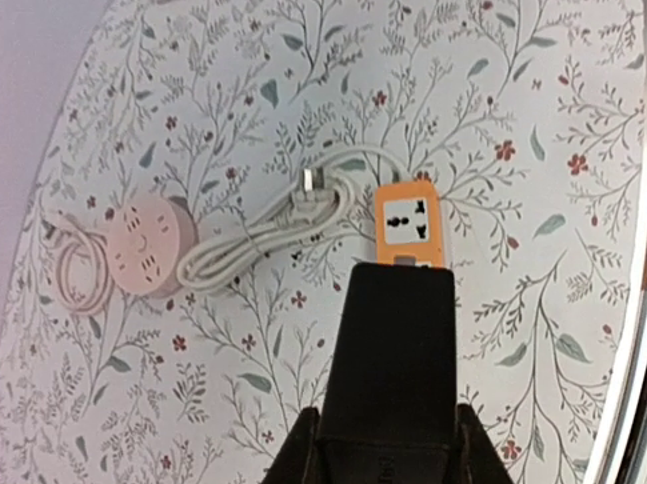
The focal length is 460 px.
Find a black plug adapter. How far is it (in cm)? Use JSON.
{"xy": [386, 432], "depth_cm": 7.5}
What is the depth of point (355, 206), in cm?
38.8
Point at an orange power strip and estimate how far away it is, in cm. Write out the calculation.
Position in the image: (407, 206)
Edges: (377, 225), (441, 223)
Size in the image = √((441 - 377)² + (225 - 223)²) = 64 px
Real size ≈ 4.9 cm
Distance = focal length × real size / size in the image = 460 × 4.9 / 64 = 35.2 cm
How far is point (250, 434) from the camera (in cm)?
35.5
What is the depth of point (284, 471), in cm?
6.7
